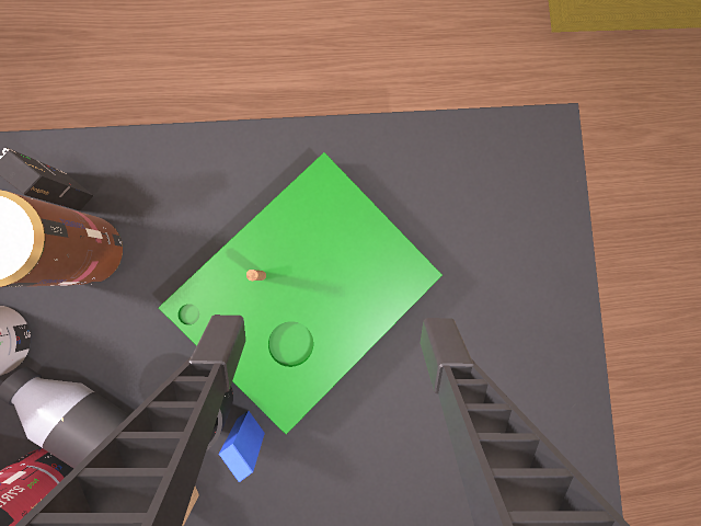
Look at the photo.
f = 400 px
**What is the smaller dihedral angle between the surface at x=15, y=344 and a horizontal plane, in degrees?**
90 degrees

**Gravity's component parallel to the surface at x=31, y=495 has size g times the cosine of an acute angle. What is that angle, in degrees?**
0 degrees

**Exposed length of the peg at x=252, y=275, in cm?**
5.8 cm

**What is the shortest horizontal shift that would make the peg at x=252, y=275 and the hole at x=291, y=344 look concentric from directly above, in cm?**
6.8 cm

